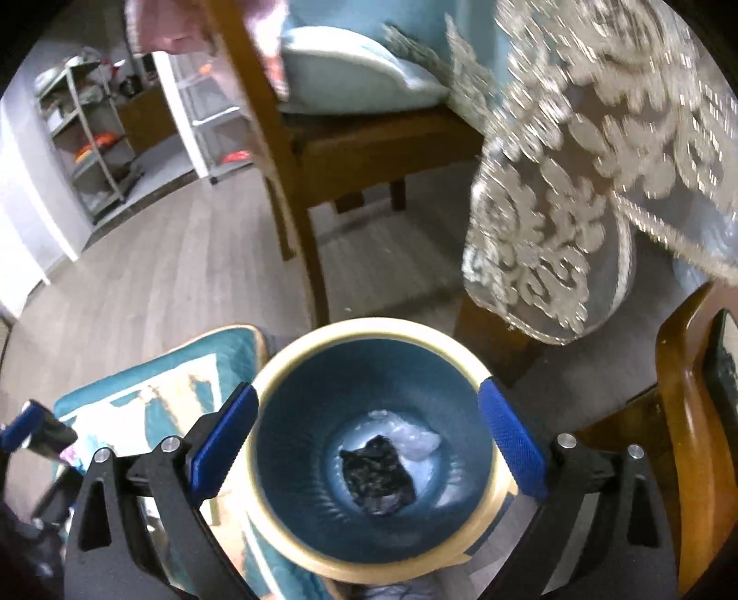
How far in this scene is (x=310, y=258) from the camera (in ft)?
1.27

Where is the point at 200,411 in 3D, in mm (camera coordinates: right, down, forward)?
(-201, 126, 276)

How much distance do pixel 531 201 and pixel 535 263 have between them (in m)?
0.05

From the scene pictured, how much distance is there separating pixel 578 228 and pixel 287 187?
0.28 metres

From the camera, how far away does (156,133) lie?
203.7cm

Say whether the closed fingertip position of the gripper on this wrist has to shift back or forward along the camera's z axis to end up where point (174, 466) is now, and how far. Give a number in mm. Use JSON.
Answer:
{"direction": "back", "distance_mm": 75}

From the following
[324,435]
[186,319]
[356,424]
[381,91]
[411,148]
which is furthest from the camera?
[186,319]

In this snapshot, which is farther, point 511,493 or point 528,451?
point 511,493

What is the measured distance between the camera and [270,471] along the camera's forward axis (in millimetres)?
247

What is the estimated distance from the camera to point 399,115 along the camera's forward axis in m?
0.28

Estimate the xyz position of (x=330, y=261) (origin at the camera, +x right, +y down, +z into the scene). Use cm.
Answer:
(-10.4, -11.3, 73.7)

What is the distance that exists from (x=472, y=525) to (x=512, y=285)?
202 mm

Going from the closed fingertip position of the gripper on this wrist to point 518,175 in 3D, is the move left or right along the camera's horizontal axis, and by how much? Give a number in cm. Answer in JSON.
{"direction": "right", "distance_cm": 8.6}

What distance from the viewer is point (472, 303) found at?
0.29m

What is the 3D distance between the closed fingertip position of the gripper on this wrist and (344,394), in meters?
0.26

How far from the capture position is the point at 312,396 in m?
0.33

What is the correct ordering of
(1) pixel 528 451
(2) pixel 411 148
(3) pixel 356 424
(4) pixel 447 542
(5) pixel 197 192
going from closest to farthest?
(1) pixel 528 451 < (4) pixel 447 542 < (2) pixel 411 148 < (3) pixel 356 424 < (5) pixel 197 192

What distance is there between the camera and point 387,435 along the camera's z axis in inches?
16.75

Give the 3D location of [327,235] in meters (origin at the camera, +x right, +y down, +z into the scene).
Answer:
(-0.123, -0.201, 0.803)

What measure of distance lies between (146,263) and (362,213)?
87.0 centimetres

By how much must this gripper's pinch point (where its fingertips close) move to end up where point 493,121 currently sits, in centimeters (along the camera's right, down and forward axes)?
(7.6, -15.2, 1.0)

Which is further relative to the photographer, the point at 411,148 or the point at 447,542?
the point at 411,148

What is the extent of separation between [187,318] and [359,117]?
680mm

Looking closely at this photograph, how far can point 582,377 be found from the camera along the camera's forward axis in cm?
47.9

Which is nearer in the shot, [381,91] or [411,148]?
[381,91]

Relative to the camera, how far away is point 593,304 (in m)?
0.14

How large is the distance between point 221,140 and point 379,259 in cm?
113.9
